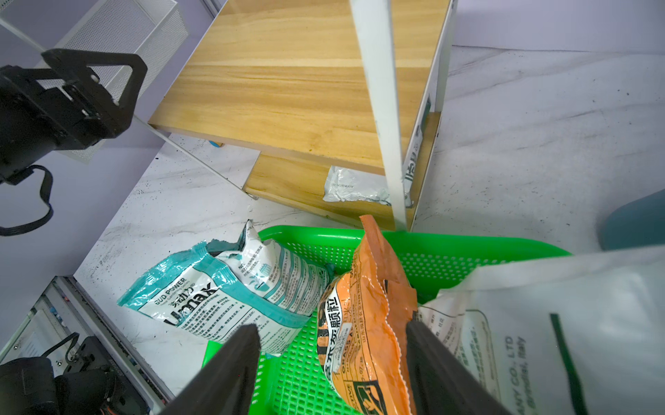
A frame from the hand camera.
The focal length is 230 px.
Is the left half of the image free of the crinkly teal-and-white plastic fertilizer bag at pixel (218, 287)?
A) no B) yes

A

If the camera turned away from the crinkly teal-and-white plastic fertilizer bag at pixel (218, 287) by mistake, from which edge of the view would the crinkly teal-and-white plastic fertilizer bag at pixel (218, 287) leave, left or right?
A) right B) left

B

